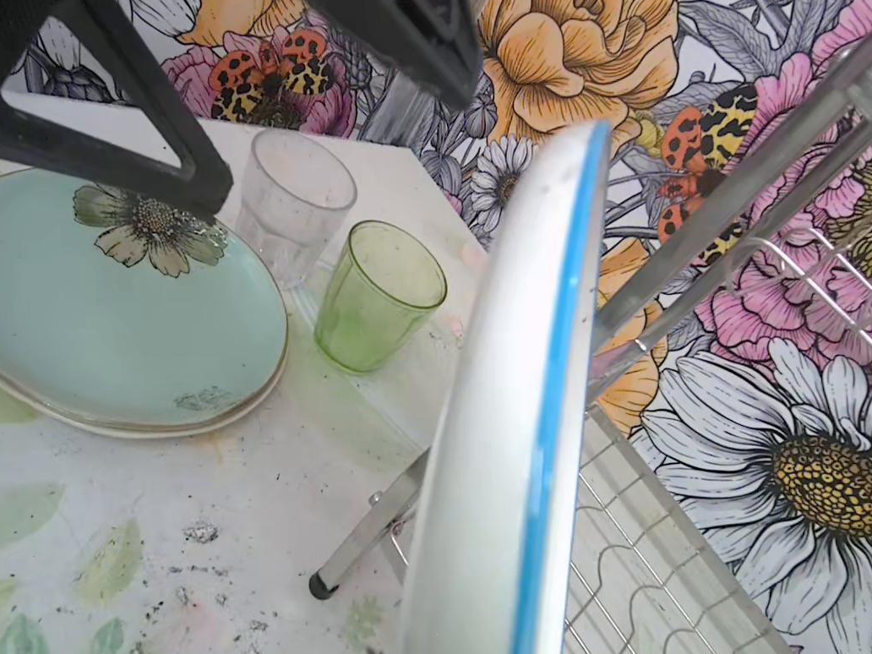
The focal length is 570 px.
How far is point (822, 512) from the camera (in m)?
0.537
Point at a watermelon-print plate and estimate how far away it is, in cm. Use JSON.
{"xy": [502, 460], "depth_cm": 6.7}
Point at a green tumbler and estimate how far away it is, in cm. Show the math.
Location: (379, 296)
Edge pixels: (354, 372), (410, 234)
Apparent span = √((410 − 354)² + (372 − 234)²) = 149 px
True span ≈ 11.1 cm
Depth = focal length × true span ÷ apparent span = 570 × 11.1 ÷ 149 = 42.5 cm
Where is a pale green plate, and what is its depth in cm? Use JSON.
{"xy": [109, 321], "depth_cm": 36.5}
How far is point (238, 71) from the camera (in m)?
0.610
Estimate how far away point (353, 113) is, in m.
0.750
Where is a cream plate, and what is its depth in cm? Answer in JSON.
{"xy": [189, 427], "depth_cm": 32.5}
